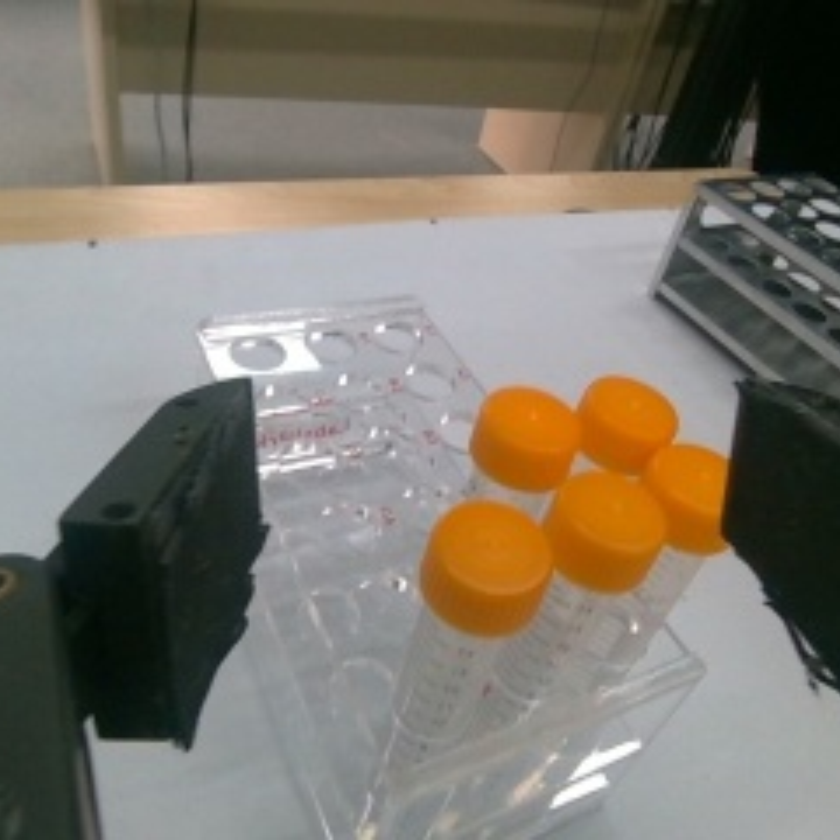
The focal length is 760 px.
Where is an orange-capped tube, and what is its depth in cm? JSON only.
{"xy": [624, 411], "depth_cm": 15.7}
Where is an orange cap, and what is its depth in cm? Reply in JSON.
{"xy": [484, 565], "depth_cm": 12.1}
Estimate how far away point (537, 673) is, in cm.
15.9
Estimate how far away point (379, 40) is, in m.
1.507
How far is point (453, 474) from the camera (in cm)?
21.1
